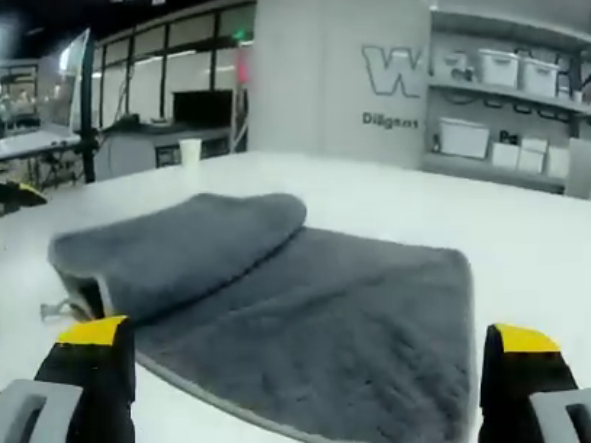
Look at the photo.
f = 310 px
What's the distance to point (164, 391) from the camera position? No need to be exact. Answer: 0.2m.
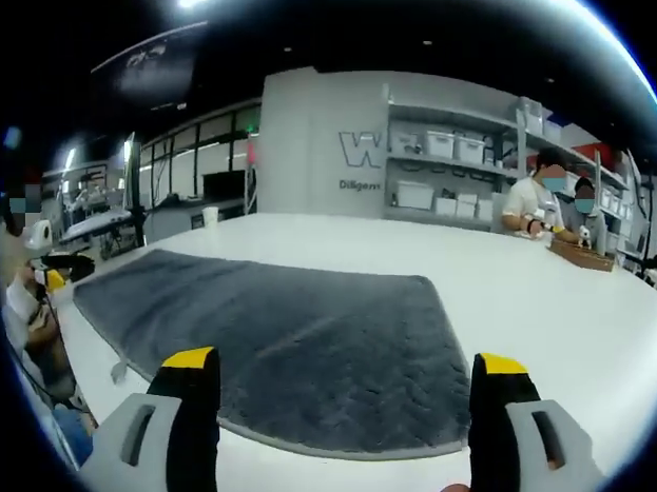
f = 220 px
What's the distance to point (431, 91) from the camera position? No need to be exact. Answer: 2.2m.
